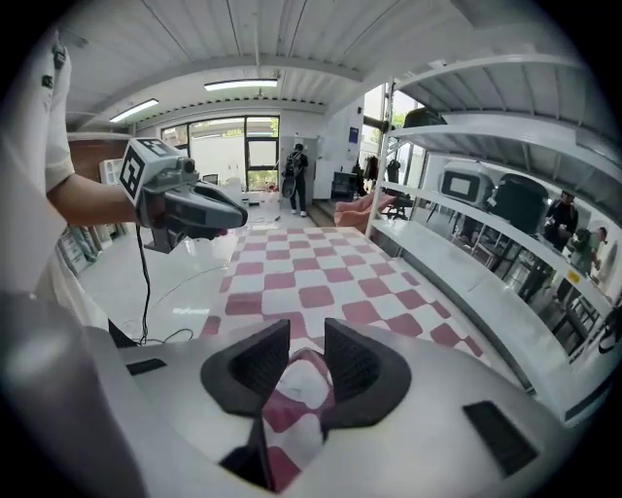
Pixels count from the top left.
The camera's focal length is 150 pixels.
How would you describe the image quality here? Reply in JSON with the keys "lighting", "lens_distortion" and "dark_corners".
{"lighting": "bright", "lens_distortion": "strong fisheye", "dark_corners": true}

In this photo, does the spot at 364,251 lie less than 320 mm from the point the shot was taken from? Return a boolean.
false

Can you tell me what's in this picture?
My gripper's dark jaws are in front of a table with a checkered covering in a bright indoor room, with someone's arm and another hand-held gripper on the left, white metal shelves on the right and people in the background.

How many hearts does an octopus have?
Three hearts

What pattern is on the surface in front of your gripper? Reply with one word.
Checkered

Depth estimate for the person seen at 296,176, please. (Unit: millimetres)
3071 mm.

